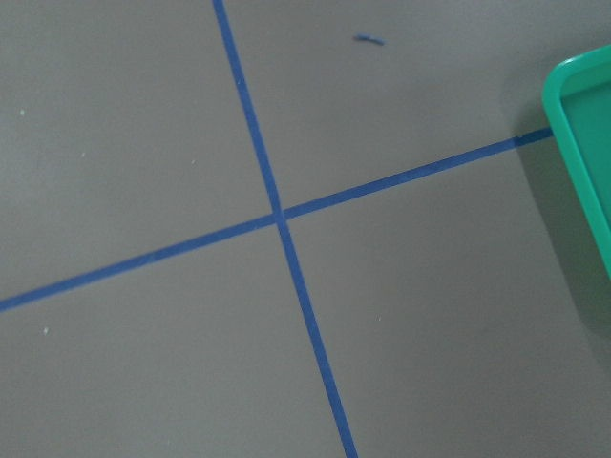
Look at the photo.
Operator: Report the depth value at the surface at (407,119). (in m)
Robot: 0.415 m
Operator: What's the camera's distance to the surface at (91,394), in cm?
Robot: 39.8 cm
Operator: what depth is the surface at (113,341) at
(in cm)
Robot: 40.1 cm
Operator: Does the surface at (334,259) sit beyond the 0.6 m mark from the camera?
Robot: no
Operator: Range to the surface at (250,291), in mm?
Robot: 404 mm
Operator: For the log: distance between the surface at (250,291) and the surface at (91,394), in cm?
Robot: 17.0 cm
